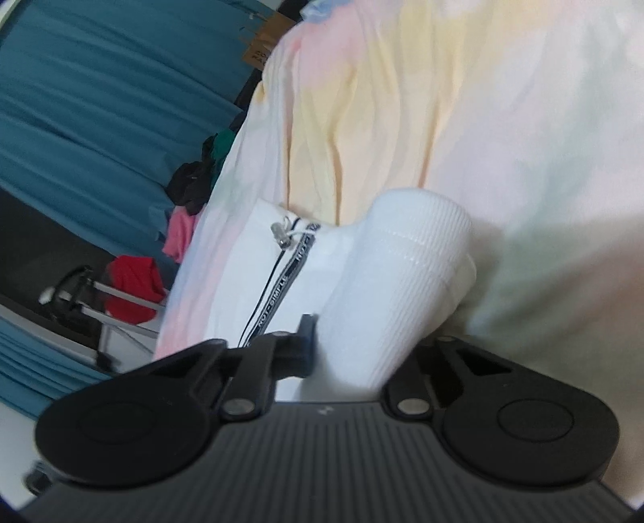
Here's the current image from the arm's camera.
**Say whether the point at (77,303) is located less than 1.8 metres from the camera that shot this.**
Yes

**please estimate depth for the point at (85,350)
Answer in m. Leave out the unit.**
1.39

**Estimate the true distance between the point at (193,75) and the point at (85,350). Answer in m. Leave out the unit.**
1.79

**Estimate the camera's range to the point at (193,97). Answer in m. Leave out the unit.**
1.25

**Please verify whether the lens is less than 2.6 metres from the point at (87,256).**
Yes

